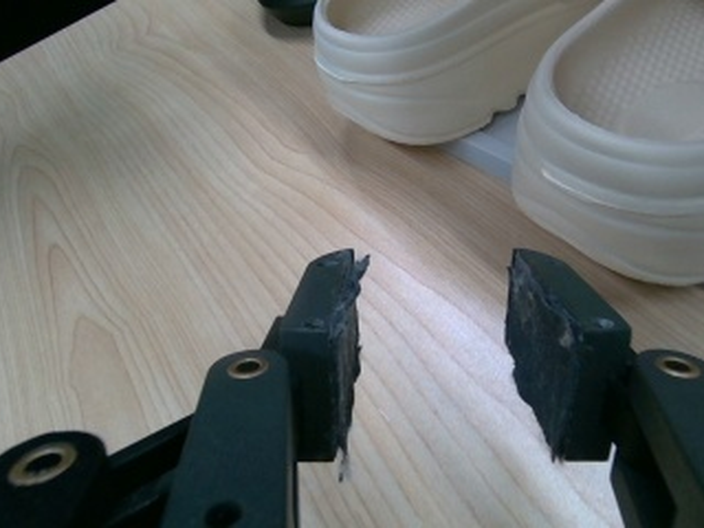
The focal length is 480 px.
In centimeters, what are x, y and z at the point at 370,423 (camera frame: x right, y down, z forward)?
(0.7, 5.4, 16.2)

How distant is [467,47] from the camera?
178mm

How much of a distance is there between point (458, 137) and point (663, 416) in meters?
0.17

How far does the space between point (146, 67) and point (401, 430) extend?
32.0 cm

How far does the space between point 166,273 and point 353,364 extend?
0.540ft

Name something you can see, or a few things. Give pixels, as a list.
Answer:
- slippers (689,141)

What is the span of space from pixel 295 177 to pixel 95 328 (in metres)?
0.11

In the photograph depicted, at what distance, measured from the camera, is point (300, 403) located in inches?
3.01

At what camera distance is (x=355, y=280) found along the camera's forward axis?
9.3 cm

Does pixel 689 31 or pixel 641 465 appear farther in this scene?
pixel 689 31

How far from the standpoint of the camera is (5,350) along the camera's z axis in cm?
23.0

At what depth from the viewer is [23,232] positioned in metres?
0.28

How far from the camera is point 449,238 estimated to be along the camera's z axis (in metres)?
0.20

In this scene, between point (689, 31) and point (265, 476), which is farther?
point (689, 31)

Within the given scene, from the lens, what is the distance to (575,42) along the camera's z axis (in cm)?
14.6

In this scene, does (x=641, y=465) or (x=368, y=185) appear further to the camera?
(x=368, y=185)

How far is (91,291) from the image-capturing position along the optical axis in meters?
0.24

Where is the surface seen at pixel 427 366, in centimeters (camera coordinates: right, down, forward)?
(2.7, 3.6, 16.7)
